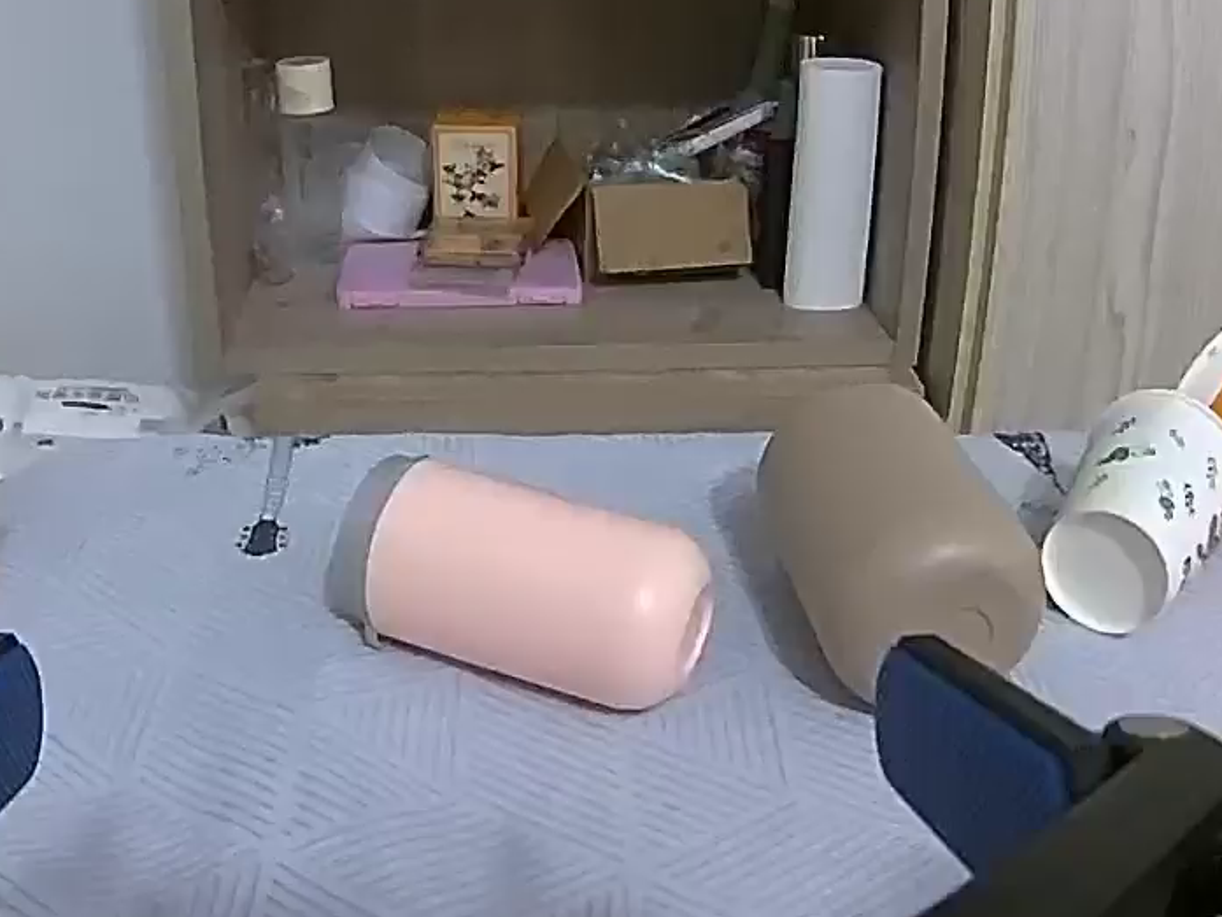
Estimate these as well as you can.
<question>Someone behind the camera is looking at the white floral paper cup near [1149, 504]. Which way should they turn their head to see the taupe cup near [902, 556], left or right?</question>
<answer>left</answer>
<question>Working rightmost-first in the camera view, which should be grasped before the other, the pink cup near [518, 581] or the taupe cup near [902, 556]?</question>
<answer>the taupe cup</answer>
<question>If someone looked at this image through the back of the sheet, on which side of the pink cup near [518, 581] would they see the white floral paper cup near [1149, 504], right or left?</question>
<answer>left</answer>
